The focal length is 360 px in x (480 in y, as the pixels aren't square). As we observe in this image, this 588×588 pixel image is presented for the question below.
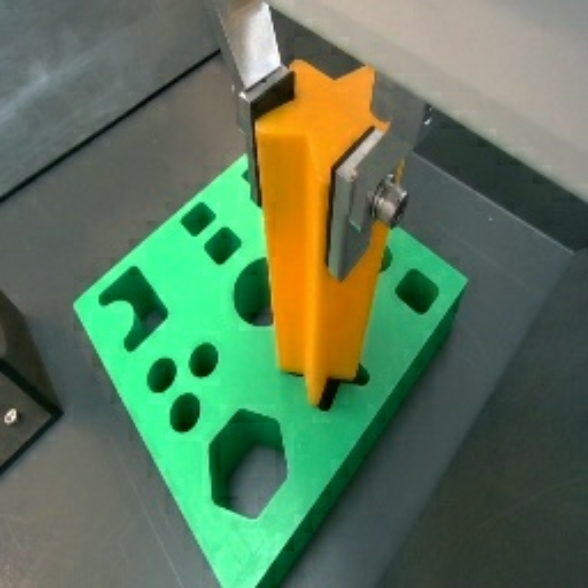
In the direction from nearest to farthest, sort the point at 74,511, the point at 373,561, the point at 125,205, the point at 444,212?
the point at 373,561
the point at 74,511
the point at 444,212
the point at 125,205

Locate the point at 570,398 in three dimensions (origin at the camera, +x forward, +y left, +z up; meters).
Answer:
(0.223, -0.178, -0.050)

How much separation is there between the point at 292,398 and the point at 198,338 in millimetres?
83

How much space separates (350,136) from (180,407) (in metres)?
0.20

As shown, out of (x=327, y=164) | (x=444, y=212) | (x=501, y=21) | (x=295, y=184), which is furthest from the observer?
(x=444, y=212)

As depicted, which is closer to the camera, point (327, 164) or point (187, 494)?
point (327, 164)

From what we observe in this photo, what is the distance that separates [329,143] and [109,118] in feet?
1.68

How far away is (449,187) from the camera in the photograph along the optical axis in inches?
15.40

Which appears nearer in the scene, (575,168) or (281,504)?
(575,168)

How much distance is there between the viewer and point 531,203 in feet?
1.13

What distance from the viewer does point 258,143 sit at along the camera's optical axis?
12.8cm

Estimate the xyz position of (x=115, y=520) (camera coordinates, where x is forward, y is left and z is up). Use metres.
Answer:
(0.270, 0.130, -0.129)

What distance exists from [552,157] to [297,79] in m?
0.10

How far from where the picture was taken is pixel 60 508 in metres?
0.28

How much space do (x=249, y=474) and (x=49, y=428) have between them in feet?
0.60

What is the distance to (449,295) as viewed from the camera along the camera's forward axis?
26.9 centimetres

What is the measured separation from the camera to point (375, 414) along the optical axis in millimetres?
233

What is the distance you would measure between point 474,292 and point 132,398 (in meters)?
0.30

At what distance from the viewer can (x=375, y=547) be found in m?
0.24

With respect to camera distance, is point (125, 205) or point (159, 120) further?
point (159, 120)

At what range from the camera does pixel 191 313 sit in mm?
287

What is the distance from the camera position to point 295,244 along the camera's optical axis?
0.16 meters

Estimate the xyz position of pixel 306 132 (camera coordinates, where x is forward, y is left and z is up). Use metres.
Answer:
(0.122, -0.007, 0.041)
